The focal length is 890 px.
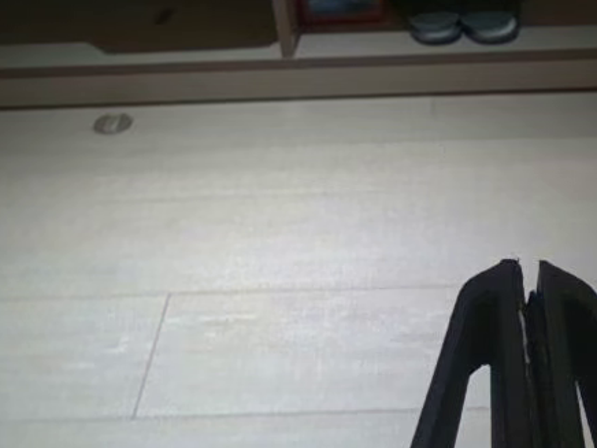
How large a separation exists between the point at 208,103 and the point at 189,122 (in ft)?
0.187

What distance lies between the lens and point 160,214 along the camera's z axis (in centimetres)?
126.8

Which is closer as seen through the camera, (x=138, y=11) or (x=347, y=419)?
(x=347, y=419)

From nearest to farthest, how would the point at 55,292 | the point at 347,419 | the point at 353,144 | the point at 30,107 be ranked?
the point at 347,419 → the point at 55,292 → the point at 353,144 → the point at 30,107

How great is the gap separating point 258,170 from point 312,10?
30.8 cm

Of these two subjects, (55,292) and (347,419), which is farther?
(55,292)

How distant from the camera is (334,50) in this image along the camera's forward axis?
56.05 inches

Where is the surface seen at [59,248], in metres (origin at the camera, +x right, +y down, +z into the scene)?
(-0.305, 0.036, 1.235)

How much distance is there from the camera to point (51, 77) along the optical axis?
1.481 m

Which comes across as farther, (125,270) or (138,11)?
(138,11)

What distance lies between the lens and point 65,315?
3.717 ft

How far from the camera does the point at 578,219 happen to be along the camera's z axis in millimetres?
1155

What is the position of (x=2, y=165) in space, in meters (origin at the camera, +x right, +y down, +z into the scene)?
(-0.424, -0.081, 1.408)

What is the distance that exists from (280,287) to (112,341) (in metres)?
0.207

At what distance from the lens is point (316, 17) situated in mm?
1477

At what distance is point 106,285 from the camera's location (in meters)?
1.164

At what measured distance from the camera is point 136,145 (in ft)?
4.625

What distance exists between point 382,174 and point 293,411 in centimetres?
43.6

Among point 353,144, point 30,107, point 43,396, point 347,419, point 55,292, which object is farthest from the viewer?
point 30,107

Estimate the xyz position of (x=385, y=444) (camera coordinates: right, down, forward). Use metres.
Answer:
(0.091, 0.228, 0.907)

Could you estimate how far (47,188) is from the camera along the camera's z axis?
1.346 m

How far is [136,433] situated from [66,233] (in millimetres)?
378

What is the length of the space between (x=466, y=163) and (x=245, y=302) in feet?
1.297
